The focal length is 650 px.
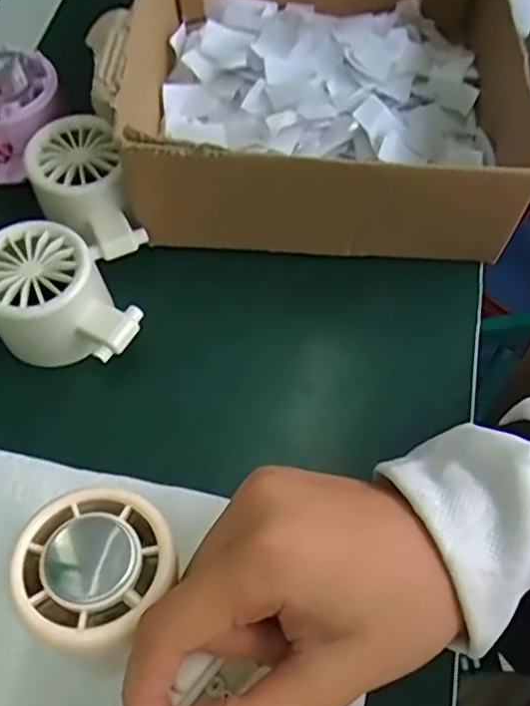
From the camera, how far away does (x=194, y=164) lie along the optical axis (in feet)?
0.99

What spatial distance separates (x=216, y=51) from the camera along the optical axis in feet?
1.28

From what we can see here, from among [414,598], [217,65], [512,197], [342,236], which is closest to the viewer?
[414,598]

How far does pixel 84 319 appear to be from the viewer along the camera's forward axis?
12.27 inches

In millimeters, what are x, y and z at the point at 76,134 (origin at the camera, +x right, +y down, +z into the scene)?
(-96, -112, 348)

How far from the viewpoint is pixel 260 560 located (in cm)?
19.6

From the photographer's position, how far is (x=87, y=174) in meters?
0.34

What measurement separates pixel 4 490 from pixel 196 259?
15.2 cm

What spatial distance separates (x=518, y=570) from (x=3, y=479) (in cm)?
21.8

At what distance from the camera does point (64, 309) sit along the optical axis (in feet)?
1.01

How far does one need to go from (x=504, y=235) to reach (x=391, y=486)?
165 mm

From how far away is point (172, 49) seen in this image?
0.40 meters

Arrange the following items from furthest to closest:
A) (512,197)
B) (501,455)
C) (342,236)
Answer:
(342,236)
(512,197)
(501,455)

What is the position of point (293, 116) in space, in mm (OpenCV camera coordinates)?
(16, -128, 360)

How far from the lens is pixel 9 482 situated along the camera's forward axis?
293 millimetres

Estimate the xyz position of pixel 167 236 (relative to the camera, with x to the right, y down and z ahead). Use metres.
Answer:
(-0.051, -0.061, 0.352)

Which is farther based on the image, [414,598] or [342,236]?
[342,236]

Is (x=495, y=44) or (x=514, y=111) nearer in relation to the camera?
(x=514, y=111)

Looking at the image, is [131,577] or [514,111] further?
[514,111]

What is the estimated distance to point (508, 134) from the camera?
34.1 centimetres

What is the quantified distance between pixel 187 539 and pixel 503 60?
301mm

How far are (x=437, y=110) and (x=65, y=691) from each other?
13.93 inches

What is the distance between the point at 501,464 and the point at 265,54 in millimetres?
277
